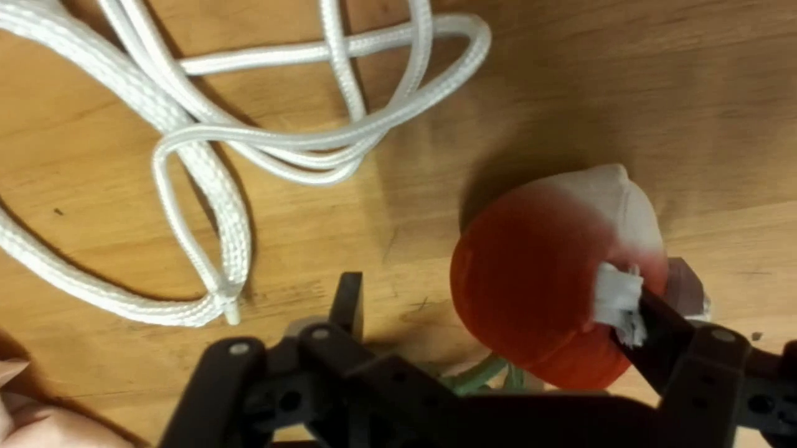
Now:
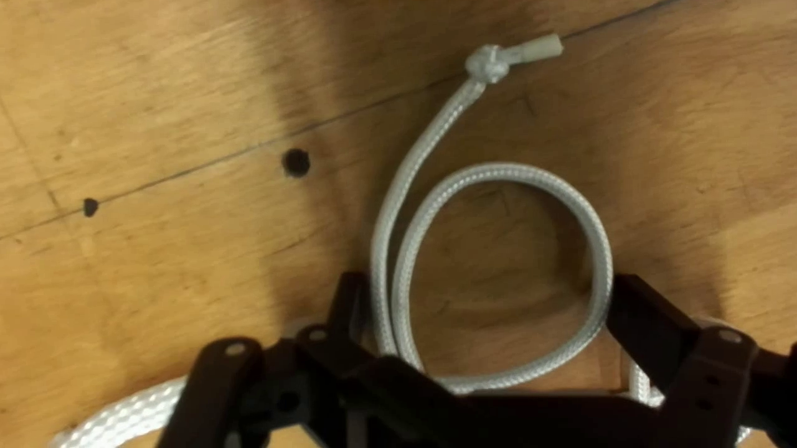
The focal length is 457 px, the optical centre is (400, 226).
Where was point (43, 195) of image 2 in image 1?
out of view
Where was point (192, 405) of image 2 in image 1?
on the gripper
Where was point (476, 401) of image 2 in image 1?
on the gripper
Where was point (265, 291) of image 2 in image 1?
out of view
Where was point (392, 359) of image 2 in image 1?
on the gripper
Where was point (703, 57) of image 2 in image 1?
out of view
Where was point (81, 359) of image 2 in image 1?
out of view
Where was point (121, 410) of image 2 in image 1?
out of view
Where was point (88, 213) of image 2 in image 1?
out of view
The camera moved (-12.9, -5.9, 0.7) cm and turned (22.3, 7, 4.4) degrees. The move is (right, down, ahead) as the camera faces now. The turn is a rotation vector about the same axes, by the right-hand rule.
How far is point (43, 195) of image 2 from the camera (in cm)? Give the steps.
In image 1: out of view, so can't triangulate
Estimated depth ≈ 15.0 cm
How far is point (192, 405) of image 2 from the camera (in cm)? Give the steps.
In image 1: it moves with the camera, so can't triangulate
Estimated depth ≈ 8.9 cm
